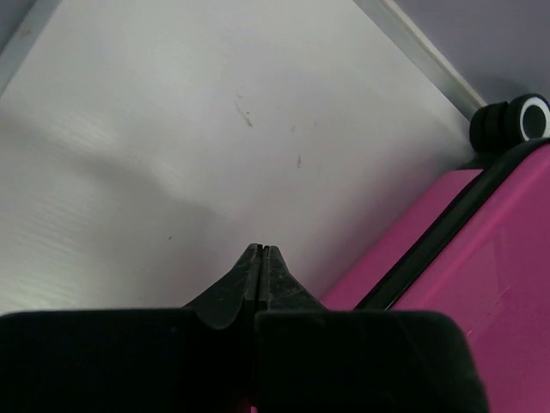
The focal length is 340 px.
Locate a black wheel with one point. Format: JSON
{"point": [524, 120]}
What depth would a depth sensor at the camera report for point (161, 64), in cm? A rough figure will do. Format: JSON
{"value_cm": 21}
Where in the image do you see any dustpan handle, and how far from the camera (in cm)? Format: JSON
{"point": null, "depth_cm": null}
